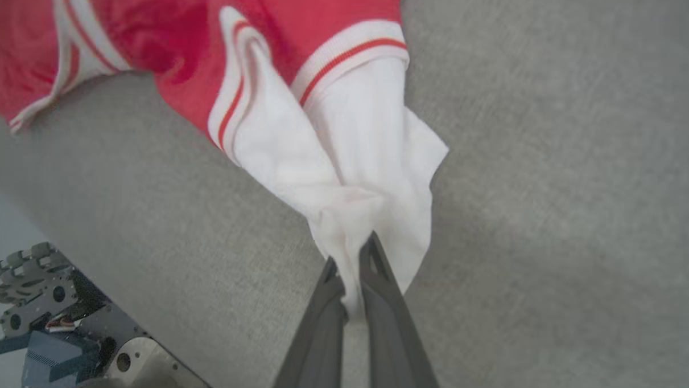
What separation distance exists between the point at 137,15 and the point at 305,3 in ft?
0.292

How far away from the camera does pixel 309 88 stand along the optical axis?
127 mm

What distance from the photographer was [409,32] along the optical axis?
0.471ft

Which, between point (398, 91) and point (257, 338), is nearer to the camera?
point (398, 91)

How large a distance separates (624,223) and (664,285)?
3.2cm

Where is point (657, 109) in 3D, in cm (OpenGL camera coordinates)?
(14.9, 4.0, -12.5)

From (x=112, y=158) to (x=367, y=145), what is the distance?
15.8 centimetres

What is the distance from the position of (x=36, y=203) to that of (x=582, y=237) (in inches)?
12.59

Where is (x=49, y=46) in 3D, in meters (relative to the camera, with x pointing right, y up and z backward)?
(-0.172, 0.086, -0.157)

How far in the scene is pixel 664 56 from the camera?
128 mm

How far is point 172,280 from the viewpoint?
0.160 meters

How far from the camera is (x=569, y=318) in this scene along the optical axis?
0.121 m

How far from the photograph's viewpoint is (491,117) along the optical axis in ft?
0.438

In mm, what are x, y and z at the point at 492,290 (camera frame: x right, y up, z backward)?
(67, -44, -128)

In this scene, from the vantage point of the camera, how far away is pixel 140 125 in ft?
0.546

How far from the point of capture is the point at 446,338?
130 millimetres

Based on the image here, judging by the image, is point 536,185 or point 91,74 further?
point 91,74

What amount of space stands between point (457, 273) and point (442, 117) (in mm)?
74

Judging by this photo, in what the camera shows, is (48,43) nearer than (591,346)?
No

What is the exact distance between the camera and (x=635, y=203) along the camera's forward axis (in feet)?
0.397

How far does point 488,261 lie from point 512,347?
39mm
